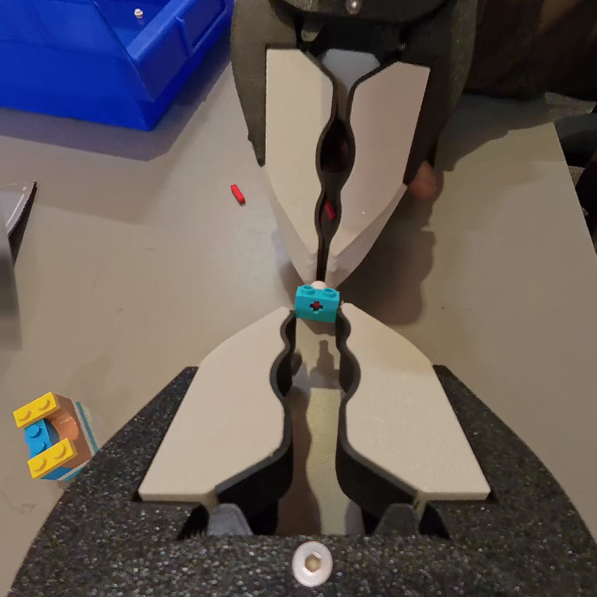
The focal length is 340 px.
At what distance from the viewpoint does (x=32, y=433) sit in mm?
142

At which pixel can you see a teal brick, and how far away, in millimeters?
[316,304], 128 millimeters

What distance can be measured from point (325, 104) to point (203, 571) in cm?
15.0

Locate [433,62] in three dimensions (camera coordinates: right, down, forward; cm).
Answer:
(5.1, -8.6, 13.2)

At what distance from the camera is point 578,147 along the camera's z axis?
36.3cm

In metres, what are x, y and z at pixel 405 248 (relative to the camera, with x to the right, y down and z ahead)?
(0.066, -0.029, 0.206)

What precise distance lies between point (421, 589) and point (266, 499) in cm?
3.7

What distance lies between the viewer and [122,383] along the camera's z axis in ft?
0.560

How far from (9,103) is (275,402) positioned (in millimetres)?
356

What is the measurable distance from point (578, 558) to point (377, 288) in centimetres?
15.2

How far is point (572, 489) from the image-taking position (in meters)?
0.130

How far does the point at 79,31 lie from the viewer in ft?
0.730

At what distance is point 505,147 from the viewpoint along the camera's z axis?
0.249m

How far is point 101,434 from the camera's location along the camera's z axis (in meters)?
0.158

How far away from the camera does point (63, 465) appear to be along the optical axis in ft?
0.450
